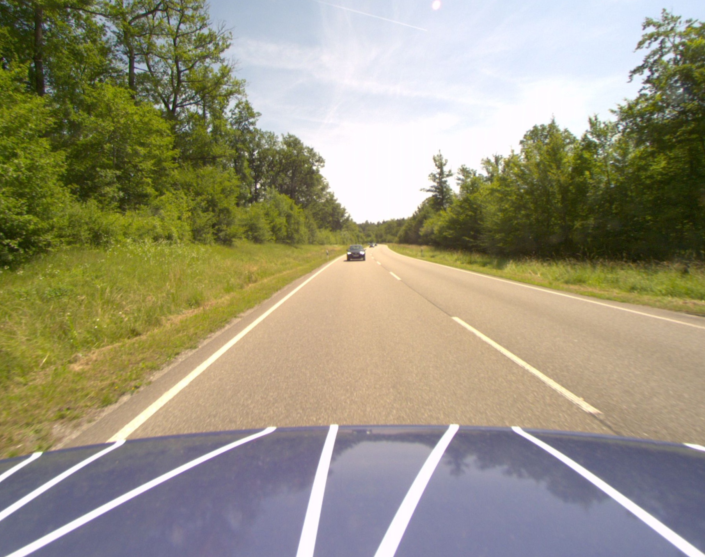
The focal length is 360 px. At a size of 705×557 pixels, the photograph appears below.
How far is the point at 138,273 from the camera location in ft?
38.6

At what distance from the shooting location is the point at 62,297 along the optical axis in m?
7.86

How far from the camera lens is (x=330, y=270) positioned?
22.3 meters

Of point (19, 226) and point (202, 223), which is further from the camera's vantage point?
point (202, 223)

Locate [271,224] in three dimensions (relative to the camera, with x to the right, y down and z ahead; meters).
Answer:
(-9.38, -6.25, 39.97)

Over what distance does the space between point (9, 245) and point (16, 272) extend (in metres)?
1.09

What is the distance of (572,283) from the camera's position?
1554 cm

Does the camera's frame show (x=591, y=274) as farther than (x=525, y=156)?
No

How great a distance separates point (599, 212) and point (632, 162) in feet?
10.4

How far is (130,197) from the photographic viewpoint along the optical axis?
2198 centimetres

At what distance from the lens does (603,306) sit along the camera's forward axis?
9168 mm

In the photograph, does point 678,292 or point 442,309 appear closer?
point 442,309

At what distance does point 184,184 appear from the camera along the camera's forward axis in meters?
25.0

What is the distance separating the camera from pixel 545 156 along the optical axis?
2429 cm

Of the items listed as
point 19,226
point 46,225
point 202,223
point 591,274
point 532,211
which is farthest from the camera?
point 532,211

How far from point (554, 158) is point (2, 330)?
25.8 metres

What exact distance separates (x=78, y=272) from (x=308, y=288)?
24.0 feet

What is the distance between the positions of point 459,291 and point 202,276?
32.6 feet

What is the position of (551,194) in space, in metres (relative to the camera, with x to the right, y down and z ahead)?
(12.79, -5.51, 23.24)

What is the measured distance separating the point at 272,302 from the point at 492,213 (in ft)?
83.2

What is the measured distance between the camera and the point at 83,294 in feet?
27.1

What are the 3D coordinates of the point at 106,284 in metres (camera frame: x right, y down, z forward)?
(-6.87, 0.16, 9.58)

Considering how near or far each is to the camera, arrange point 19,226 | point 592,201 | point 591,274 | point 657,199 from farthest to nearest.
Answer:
point 592,201 > point 657,199 > point 591,274 > point 19,226
